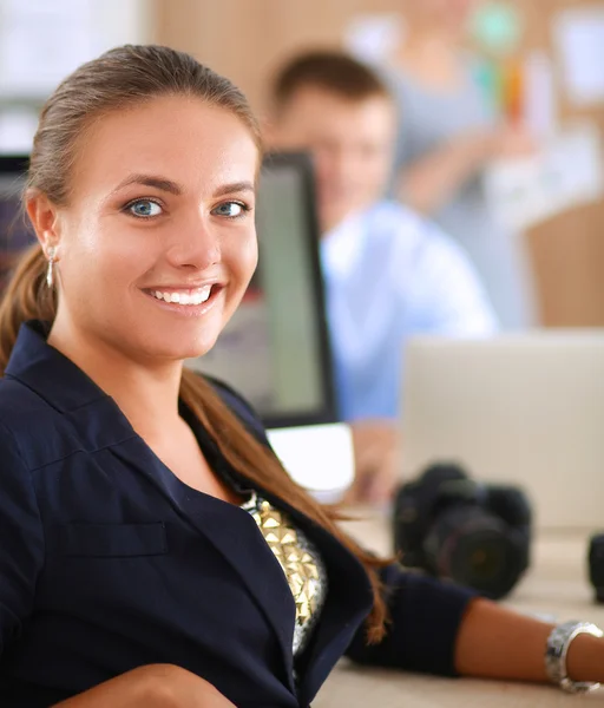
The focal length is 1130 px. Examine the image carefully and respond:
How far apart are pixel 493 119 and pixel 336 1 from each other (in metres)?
0.59

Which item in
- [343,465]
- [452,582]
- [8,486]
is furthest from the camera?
[343,465]

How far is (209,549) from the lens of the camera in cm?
72

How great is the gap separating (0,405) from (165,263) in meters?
0.14

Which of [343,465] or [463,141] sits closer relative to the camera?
[343,465]

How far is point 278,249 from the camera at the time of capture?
1404mm

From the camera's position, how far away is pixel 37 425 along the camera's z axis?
27.0 inches

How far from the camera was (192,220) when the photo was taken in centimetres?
73

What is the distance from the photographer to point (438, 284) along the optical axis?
9.16 ft

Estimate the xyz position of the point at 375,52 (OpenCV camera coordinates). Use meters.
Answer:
(0.22, -0.90, 3.38)

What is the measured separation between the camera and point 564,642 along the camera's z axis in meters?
0.88

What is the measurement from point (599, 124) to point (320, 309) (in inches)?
86.4

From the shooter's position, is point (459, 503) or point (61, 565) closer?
point (61, 565)

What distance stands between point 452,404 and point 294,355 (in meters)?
0.22

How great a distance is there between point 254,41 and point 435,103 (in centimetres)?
59

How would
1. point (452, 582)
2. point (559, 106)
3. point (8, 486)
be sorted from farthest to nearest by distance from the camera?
1. point (559, 106)
2. point (452, 582)
3. point (8, 486)

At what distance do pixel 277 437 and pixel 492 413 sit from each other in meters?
0.29

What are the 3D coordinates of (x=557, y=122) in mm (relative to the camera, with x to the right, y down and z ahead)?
(756, -686, 3355)

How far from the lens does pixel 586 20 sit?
11.0 ft

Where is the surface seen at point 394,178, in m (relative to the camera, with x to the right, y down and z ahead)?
(0.27, -0.51, 3.28)

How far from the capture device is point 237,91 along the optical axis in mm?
801

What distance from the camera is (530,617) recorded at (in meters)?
0.91

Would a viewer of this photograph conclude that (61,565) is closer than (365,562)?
Yes
